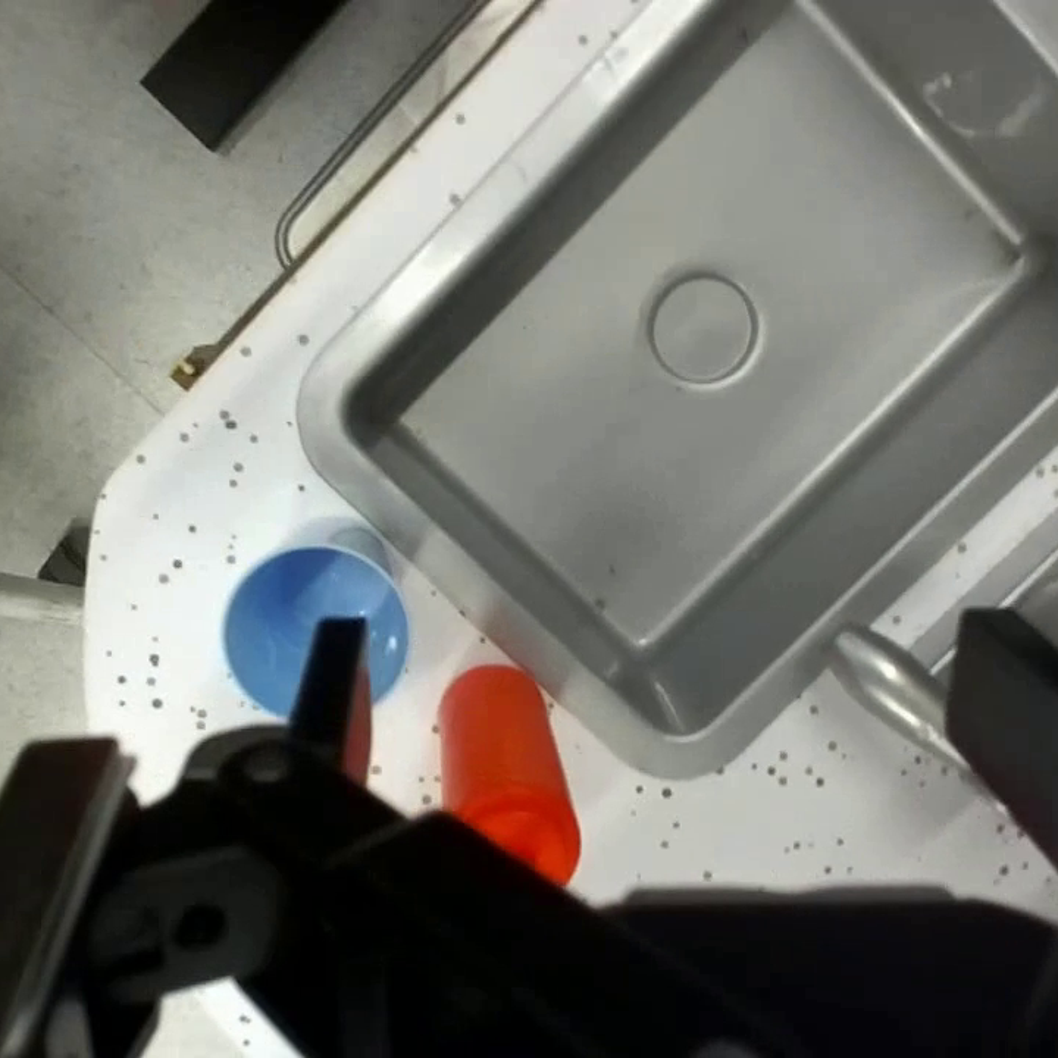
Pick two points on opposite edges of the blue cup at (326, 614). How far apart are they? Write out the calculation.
Real size ≈ 4.7 cm
Edge pixels: (223, 631), (403, 603)
Apparent size = √((403 - 223)² + (631 - 603)²) = 182 px
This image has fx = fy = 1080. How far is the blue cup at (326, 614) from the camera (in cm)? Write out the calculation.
Depth = focal length × real size / apparent size = 1080 × 4.7 / 182 = 27.9 cm
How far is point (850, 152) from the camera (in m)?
0.36
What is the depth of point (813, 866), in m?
0.34
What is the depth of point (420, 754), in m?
0.35
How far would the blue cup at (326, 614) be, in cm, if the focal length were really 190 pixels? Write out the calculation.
Depth = focal length × real size / apparent size = 190 × 4.7 / 182 = 4.9 cm
